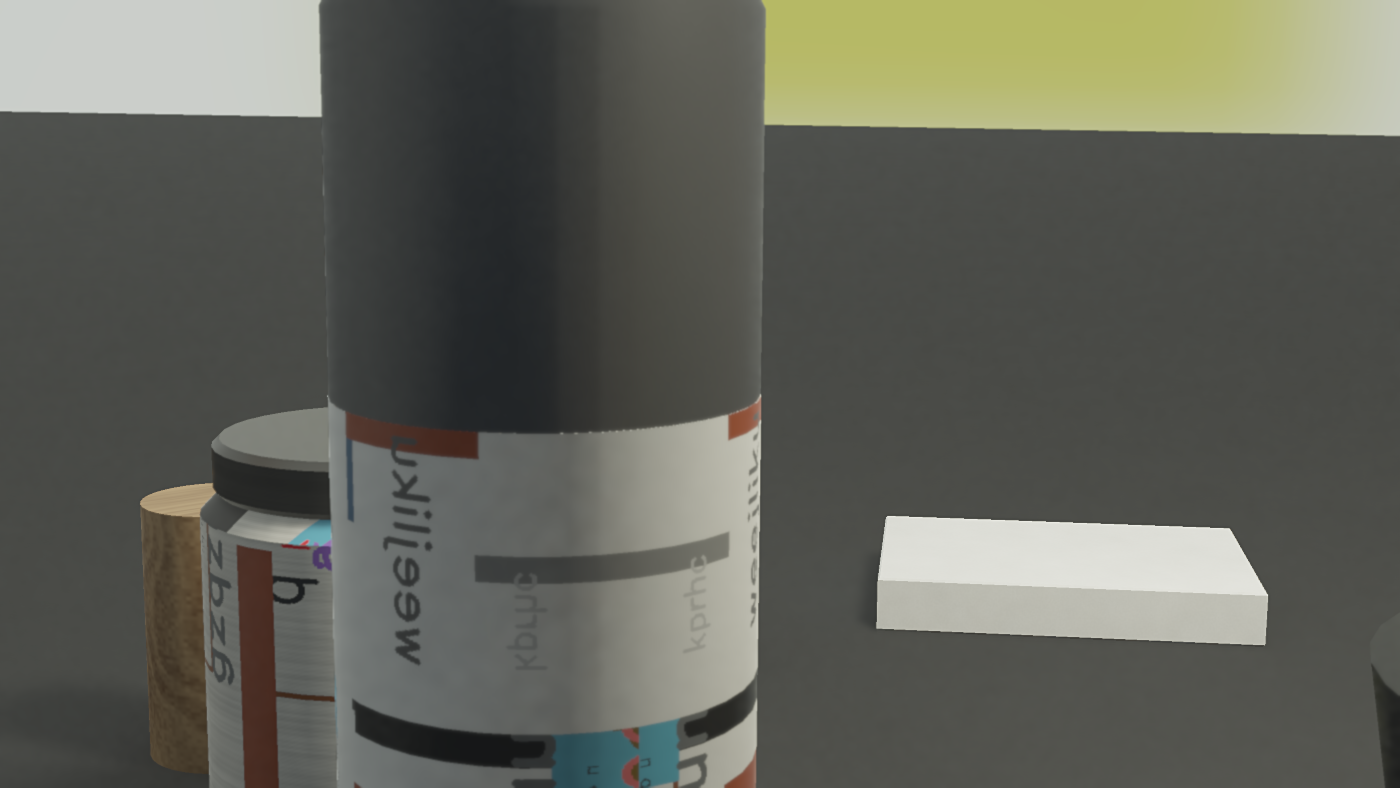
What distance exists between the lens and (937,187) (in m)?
3.054

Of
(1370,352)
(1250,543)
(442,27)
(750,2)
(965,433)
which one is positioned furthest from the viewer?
(1370,352)

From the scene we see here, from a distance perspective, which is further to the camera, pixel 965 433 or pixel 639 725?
pixel 965 433

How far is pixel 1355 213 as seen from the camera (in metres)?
2.661

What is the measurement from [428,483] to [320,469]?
0.427ft

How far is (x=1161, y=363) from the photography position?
1.424m

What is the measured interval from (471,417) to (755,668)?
0.089 meters

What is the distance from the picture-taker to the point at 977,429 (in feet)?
3.872

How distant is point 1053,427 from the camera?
1188mm

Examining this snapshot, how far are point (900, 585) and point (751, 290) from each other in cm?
39.9

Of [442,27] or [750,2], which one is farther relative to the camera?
[750,2]

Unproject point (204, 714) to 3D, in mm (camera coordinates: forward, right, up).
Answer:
(620, -153, -99)

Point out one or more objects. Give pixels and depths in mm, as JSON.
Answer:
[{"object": "box", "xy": [1069, 581], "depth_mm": 774}]

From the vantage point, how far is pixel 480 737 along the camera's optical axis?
1.247 ft

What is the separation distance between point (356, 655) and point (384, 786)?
2.6cm

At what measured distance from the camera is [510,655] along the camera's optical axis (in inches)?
14.82

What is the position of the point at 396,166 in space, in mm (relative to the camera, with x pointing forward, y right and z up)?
(367, -56, 42)

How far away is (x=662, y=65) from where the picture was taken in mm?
364
